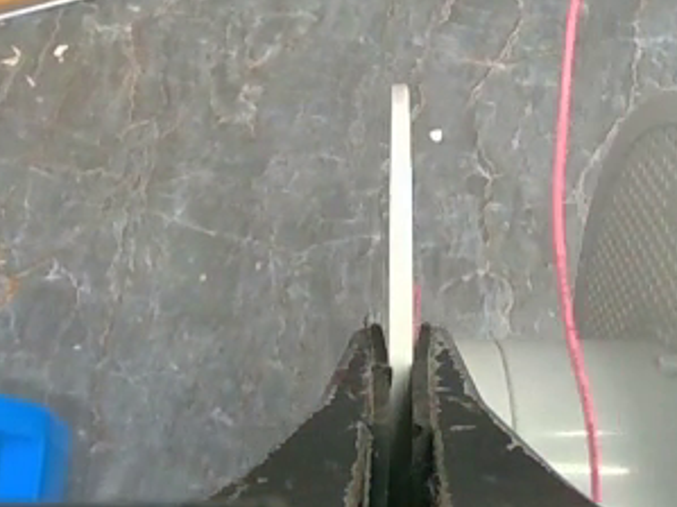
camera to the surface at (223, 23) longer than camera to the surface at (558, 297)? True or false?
true
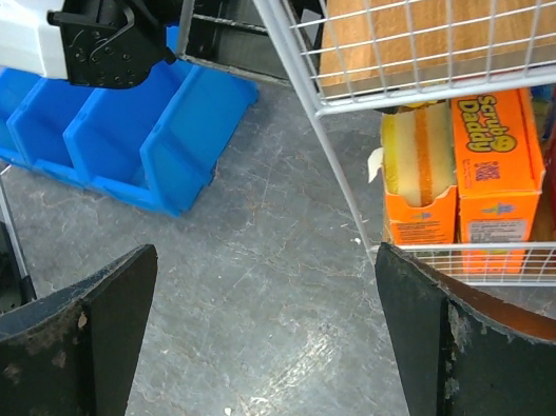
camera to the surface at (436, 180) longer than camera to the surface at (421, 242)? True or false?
false
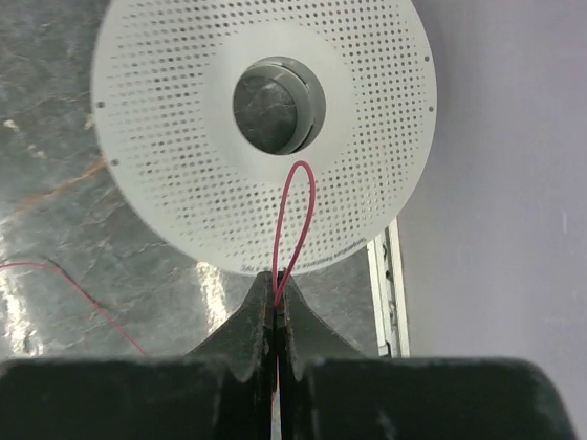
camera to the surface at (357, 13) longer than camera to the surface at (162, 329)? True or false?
false
